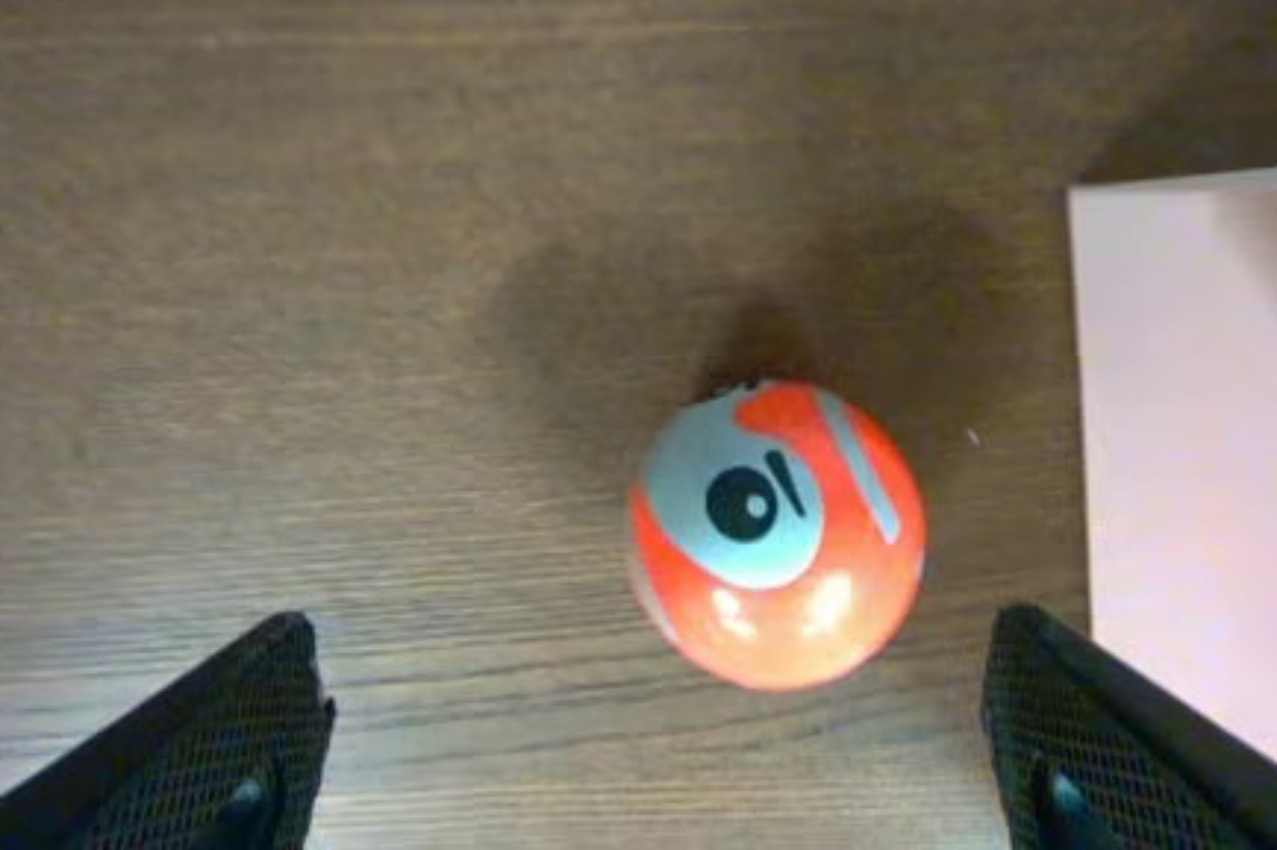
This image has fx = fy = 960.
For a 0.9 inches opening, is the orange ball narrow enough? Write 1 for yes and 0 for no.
0
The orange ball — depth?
6.6 inches
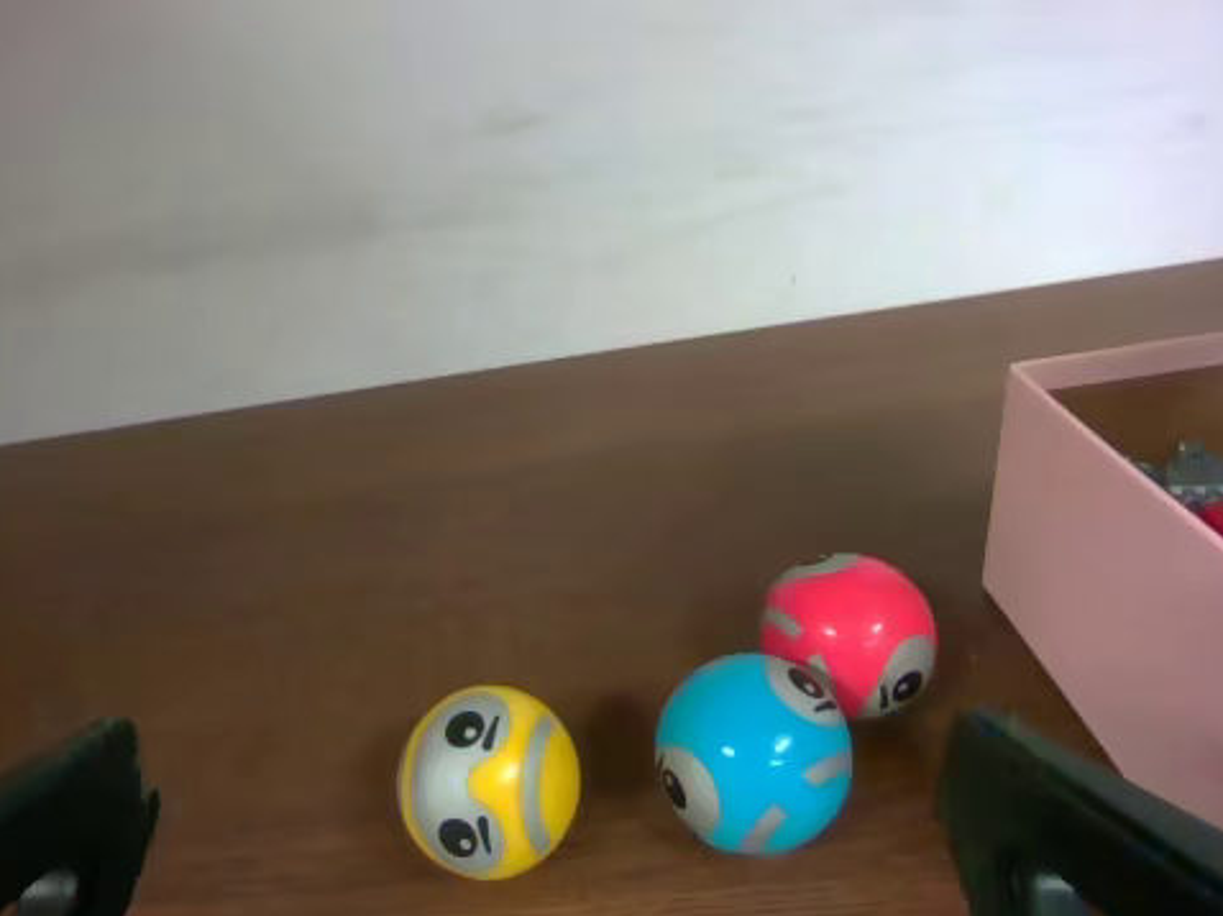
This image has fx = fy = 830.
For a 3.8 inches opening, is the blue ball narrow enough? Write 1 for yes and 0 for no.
1
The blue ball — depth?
9.2 inches
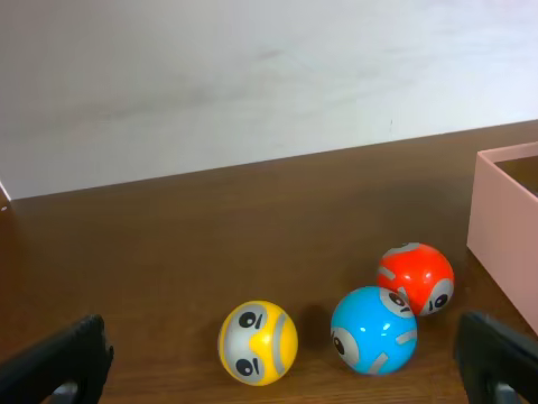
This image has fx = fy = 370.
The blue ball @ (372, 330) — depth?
9.2 inches
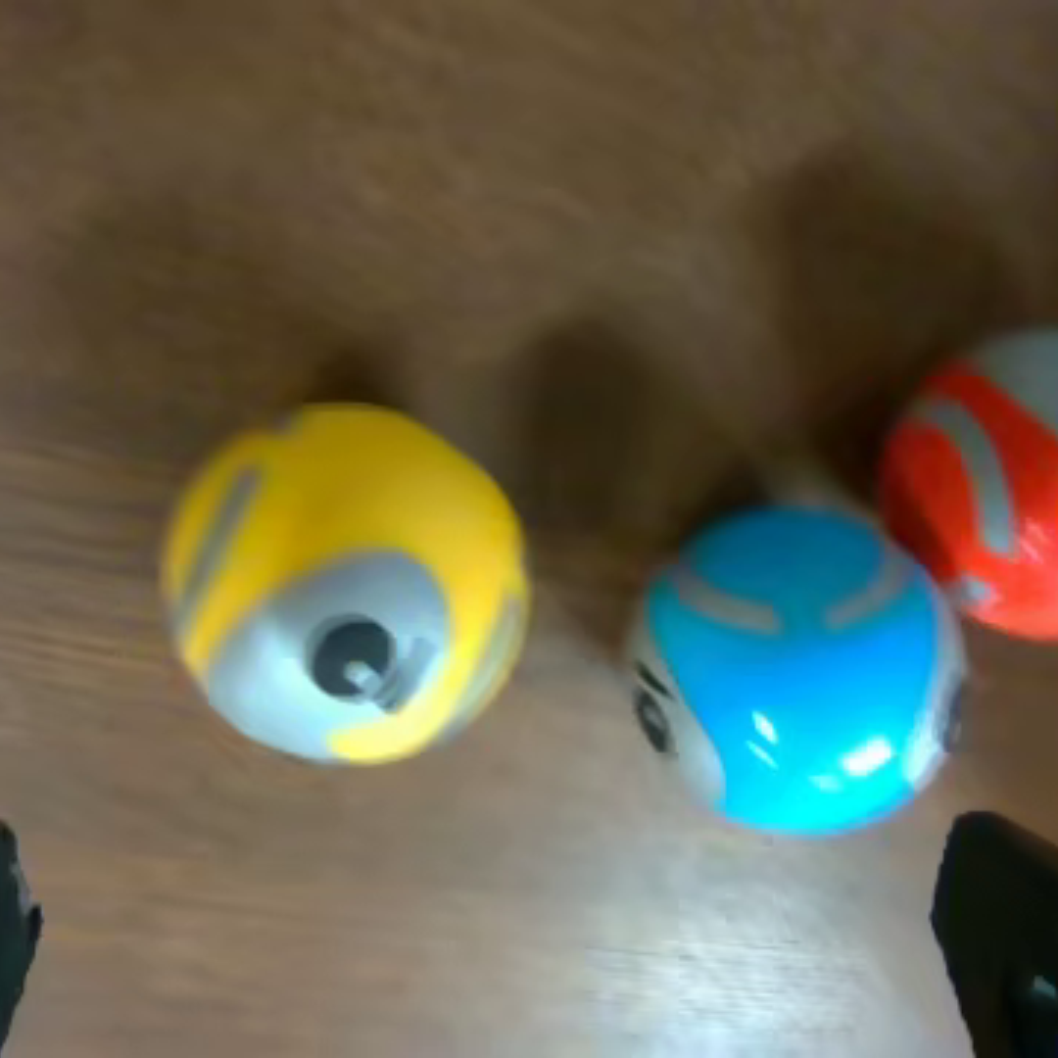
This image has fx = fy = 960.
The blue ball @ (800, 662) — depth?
6.0 inches
